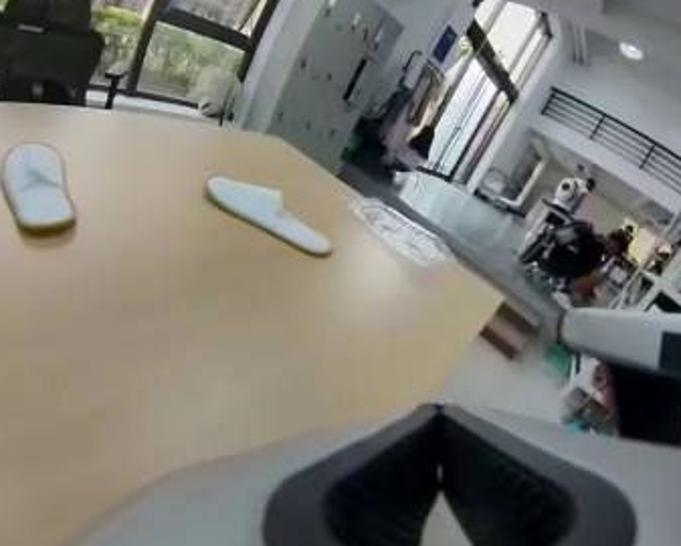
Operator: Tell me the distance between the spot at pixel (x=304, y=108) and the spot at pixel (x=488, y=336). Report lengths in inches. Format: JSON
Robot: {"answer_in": 88.6}
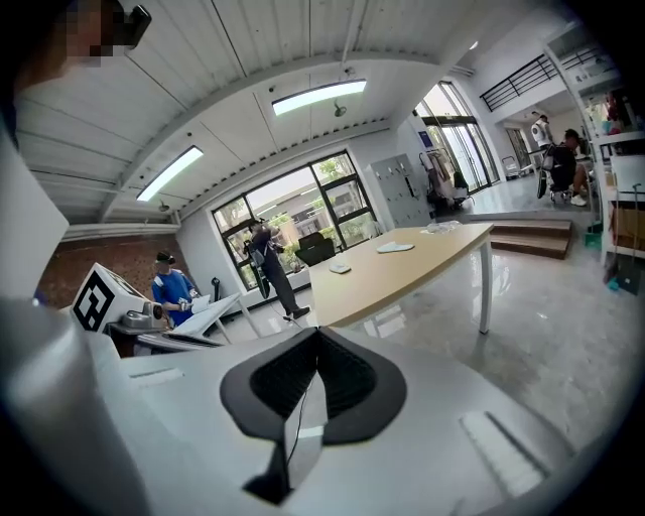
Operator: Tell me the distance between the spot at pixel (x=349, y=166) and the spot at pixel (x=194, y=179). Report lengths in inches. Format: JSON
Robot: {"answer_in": 124.2}
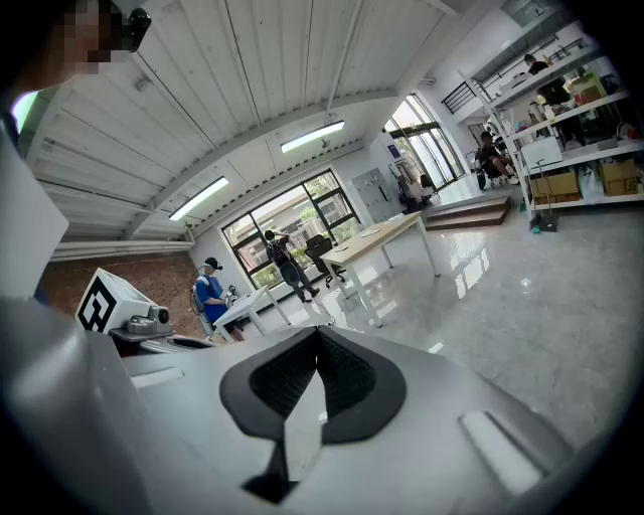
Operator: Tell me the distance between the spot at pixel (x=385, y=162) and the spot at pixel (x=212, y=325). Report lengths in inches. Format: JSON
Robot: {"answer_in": 214.9}
